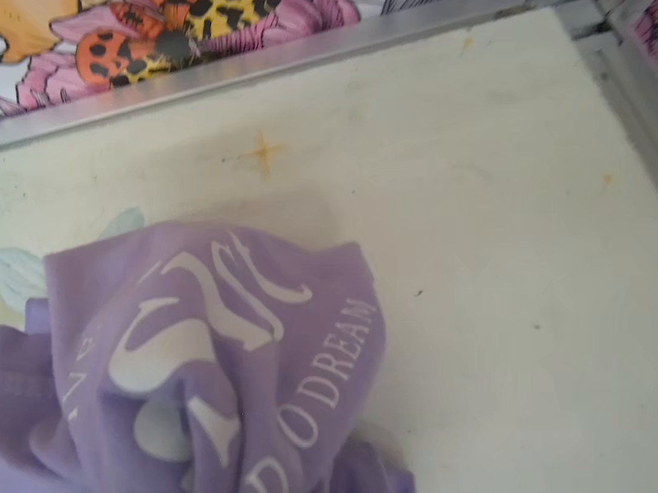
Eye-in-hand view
| depth to the spot at column 526, row 257 (mm) | 252 |
| camera-to-spot at column 578, row 380 distance (mm) | 235 |
| straight-line distance the spot at column 454, row 448 to the spot at column 357, row 238 (mm) | 108 |
